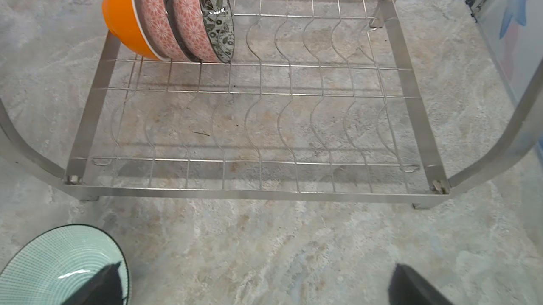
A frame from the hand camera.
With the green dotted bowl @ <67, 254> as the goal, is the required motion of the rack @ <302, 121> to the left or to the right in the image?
Left
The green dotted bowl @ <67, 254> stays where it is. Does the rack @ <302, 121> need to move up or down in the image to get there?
Down
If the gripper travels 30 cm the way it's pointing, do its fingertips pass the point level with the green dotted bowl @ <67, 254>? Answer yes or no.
Yes
